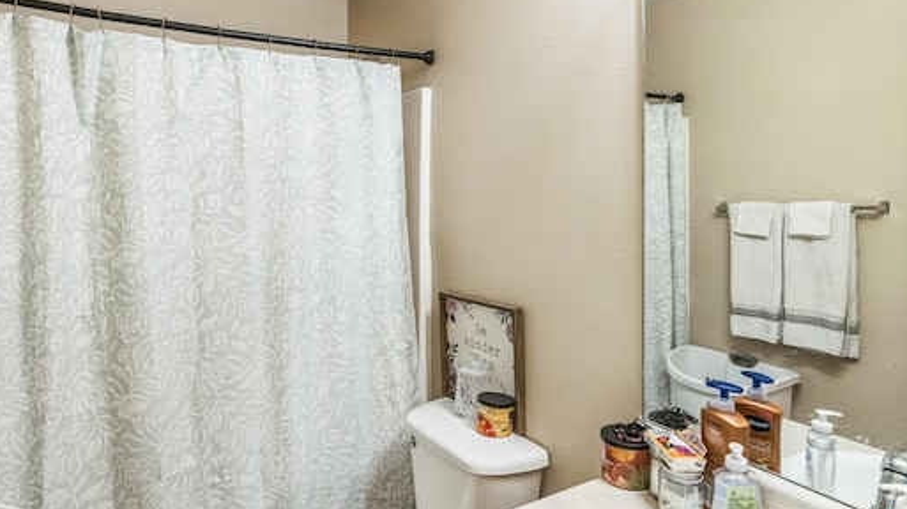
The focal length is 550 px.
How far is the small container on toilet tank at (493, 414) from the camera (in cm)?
150.0
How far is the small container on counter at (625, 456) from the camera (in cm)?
111.1
